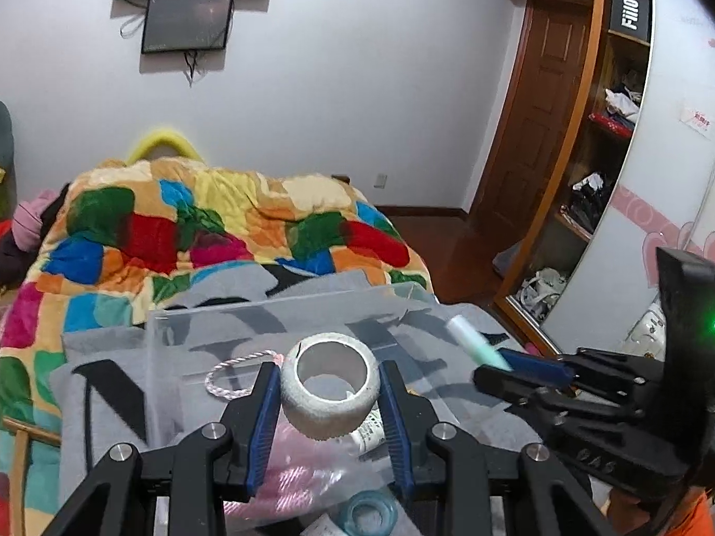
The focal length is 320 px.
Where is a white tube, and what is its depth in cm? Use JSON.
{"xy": [323, 530], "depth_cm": 16.8}
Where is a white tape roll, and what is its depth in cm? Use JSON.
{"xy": [343, 357], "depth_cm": 12.7}
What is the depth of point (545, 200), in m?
1.13
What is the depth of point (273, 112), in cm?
144.9
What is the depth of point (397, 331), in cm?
36.4
